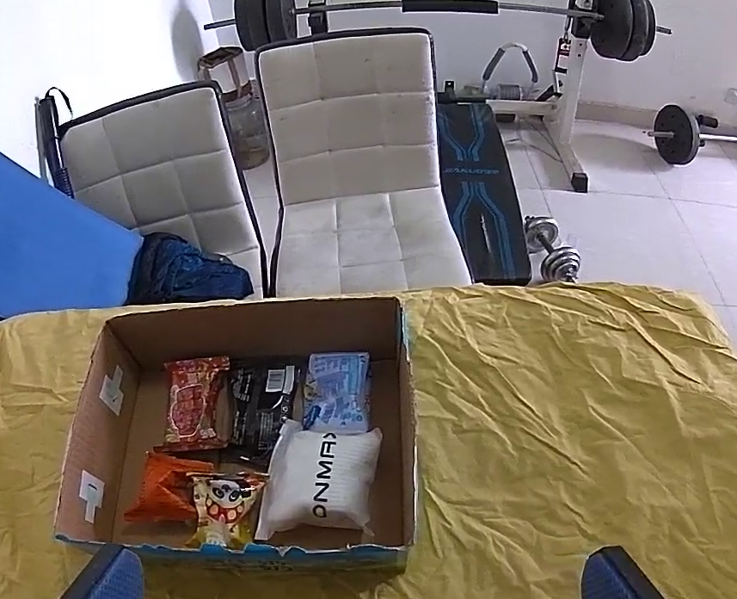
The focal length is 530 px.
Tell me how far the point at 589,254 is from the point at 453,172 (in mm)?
549

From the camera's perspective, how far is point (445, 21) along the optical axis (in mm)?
1987

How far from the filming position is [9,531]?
49.5cm

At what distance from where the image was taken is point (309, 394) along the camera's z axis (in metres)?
0.579

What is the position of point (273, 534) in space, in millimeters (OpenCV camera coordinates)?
(-98, 235, 495)

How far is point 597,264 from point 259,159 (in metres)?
1.393

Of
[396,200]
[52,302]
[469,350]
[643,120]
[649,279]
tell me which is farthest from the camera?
[643,120]

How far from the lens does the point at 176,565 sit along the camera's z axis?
469mm

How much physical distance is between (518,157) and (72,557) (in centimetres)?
213.8

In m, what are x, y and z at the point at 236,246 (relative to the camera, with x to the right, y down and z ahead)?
(-0.306, -0.129, 1.219)

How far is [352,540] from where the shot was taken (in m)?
0.488

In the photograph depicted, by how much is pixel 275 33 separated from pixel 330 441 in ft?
5.292

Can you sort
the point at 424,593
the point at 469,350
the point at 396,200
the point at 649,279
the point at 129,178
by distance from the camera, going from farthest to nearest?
1. the point at 649,279
2. the point at 396,200
3. the point at 129,178
4. the point at 469,350
5. the point at 424,593

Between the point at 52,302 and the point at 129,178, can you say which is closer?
the point at 52,302

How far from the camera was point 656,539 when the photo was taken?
1.502ft

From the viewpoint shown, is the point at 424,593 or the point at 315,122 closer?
the point at 424,593

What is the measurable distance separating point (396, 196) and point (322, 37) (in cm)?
44.1

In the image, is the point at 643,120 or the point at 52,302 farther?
the point at 643,120

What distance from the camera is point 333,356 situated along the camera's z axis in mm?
578

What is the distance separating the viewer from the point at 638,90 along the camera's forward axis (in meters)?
2.223

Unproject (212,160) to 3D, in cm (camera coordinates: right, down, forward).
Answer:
(-32.5, -30.5, 107.9)

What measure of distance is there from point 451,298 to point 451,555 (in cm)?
32.7

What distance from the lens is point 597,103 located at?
7.574 feet
